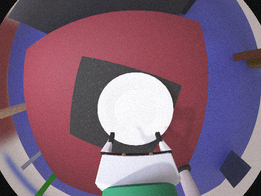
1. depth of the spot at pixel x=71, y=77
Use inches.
I'd say 10.3 inches.
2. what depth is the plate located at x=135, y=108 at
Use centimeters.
About 26.2 centimeters from the camera.
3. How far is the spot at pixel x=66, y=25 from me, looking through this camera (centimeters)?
I'd say 22.8 centimeters.
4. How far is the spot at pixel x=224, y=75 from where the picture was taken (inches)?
Close to 34.0 inches.
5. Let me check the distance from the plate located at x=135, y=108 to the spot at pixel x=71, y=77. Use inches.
The distance is about 9.1 inches.
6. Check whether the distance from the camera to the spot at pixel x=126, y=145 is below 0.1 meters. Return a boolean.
False
